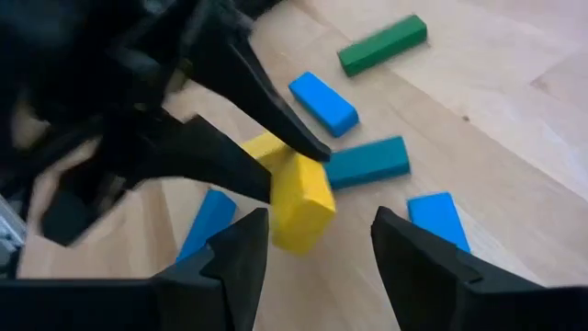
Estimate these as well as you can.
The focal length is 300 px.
left-right and up-down from the gripper's centerline to the yellow block seen at 303,201 (inches; use signs: + is left and up) = (0.3, 0.2)
fingers to the long blue block seen at 323,102 forward along the approach axis (inches) = 6.1
Up or down in image to aim the jaws at the long blue block seen at 323,102 = up
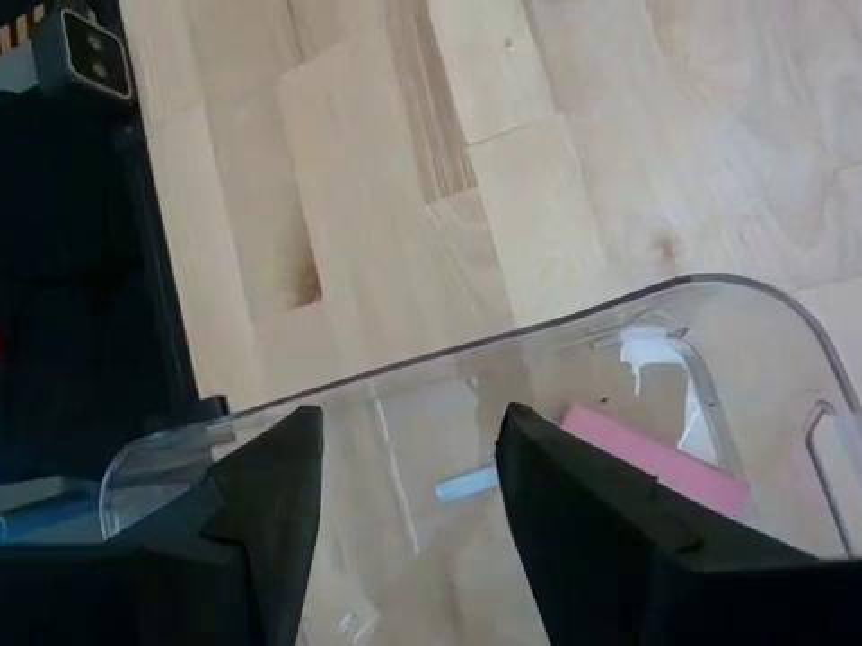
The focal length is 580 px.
left-right and up-down from the gripper's centerline to the pink block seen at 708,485 (inches; positive means left and up) = (-5.6, -3.9)
fingers to the pink block forward along the approach axis (inches) = 4.6
